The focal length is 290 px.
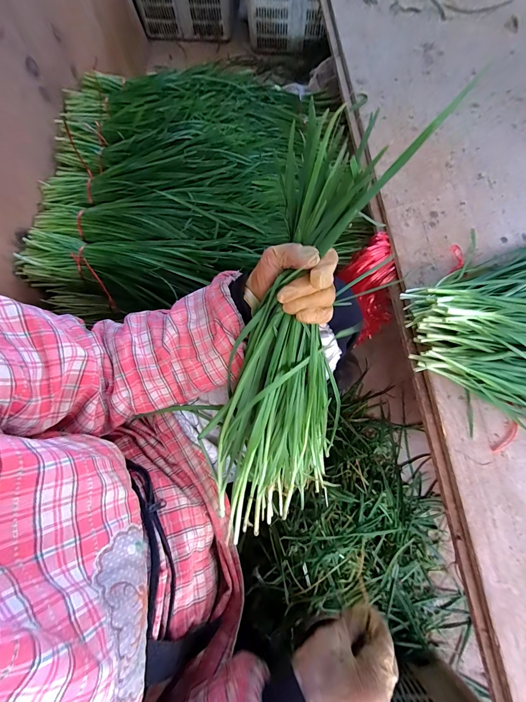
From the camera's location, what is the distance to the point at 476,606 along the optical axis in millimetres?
326

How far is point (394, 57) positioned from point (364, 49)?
71mm

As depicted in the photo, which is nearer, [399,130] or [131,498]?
[131,498]

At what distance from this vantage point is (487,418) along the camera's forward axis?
37.5 cm

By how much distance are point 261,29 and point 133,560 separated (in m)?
1.719

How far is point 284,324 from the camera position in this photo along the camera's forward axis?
28.4cm

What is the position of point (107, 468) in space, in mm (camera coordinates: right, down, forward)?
(-133, 101, 244)

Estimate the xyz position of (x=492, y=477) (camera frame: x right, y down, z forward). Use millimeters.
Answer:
(284, 157, 353)

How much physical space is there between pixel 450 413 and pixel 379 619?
0.246 metres

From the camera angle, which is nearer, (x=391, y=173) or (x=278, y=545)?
(x=391, y=173)

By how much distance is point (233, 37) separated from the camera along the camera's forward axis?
1262 millimetres

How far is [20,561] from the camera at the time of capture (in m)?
0.176

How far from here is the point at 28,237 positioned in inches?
21.37

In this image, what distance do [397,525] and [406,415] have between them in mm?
263

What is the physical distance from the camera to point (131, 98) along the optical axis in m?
0.699

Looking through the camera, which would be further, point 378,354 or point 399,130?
point 378,354

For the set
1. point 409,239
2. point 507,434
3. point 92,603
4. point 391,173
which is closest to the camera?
point 92,603

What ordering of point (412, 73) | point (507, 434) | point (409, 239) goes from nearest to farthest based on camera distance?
1. point (507, 434)
2. point (409, 239)
3. point (412, 73)

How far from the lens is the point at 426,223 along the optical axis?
0.483 m

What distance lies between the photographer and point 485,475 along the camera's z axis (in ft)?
1.162

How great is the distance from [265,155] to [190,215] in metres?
0.205

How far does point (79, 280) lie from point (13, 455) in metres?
0.485

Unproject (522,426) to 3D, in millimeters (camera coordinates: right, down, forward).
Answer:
(336, 98, 370)
